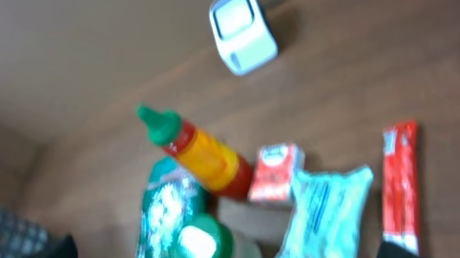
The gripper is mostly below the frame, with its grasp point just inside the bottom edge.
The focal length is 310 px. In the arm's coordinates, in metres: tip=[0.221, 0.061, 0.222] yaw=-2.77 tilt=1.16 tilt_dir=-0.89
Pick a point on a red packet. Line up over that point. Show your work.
Red packet: at (402, 218)
Going straight down, the gripper lands: below the picture
Offset right in the picture: about 0.035 m
Offset up in the picture: about 0.080 m
Picture right, in the arm's axes = (cos(yaw), sin(yaw)) = (cos(-2.77), sin(-2.77)) = (-0.932, -0.363)
Picture up, in the arm's axes = (-sin(yaw), cos(yaw)) = (0.363, -0.932)
Move = offset right * picture right + offset up * picture up = 0.035 * (-0.932, -0.363) + 0.080 * (0.363, -0.932) = (-0.004, -0.087) m
Target = tip + move = (0.221, 0.061) + (-0.004, -0.087) = (0.217, -0.026) m
Length of the move = sqrt((-0.004)^2 + (-0.087)^2) = 0.087 m
Lined up before the move (within 0.02 m)? 0.087 >= 0.02, so no
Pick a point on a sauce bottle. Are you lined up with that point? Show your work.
Sauce bottle: at (219, 168)
Going straight down, the gripper lands: below the picture
Offset right in the picture: about -0.127 m
Offset up in the picture: about 0.158 m
Picture right, in the arm's axes = (cos(yaw), sin(yaw)) = (cos(-2.77), sin(-2.77)) = (-0.932, -0.363)
Picture up, in the arm's axes = (-sin(yaw), cos(yaw)) = (0.363, -0.932)
Move = offset right * picture right + offset up * picture up = -0.127 * (-0.932, -0.363) + 0.158 * (0.363, -0.932) = (0.176, -0.101) m
Target = tip + move = (0.221, 0.061) + (0.176, -0.101) = (0.397, -0.040) m
Length of the move = sqrt(0.176^2 + (-0.101)^2) = 0.203 m
Lined up (within 0.02 m)? 0.203 >= 0.02, so no
